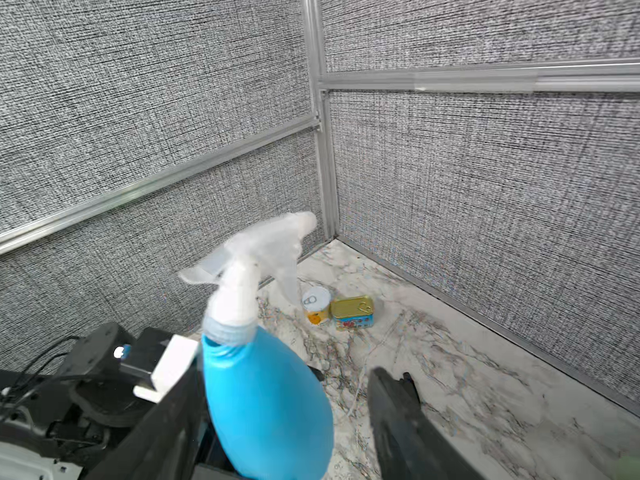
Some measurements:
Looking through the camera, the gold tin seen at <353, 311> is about 26.0 inches away.
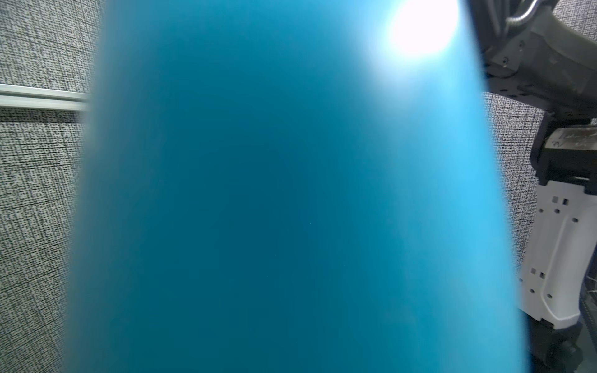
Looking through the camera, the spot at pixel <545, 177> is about 10.6 inches away.
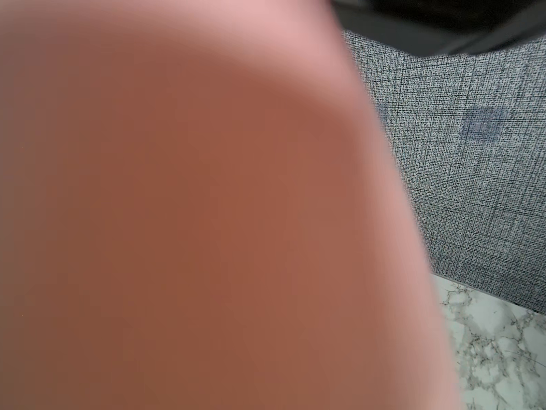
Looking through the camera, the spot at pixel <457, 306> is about 18.1 inches away.
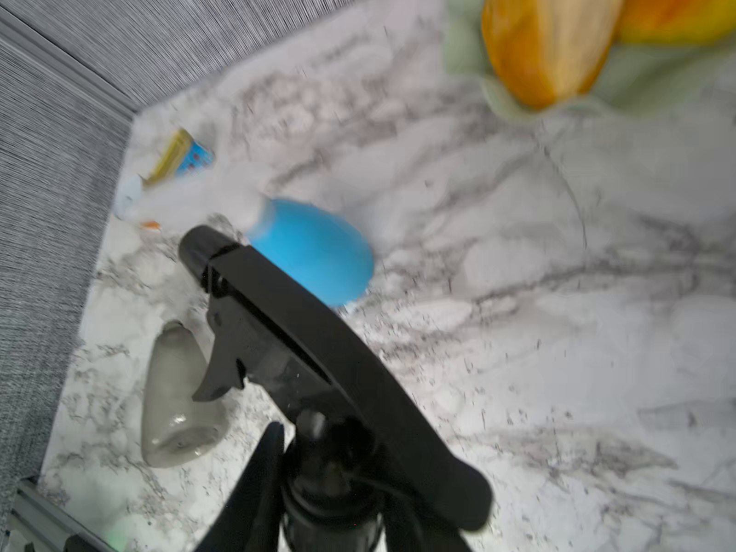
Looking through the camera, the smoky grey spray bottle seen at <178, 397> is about 12.2 inches away.
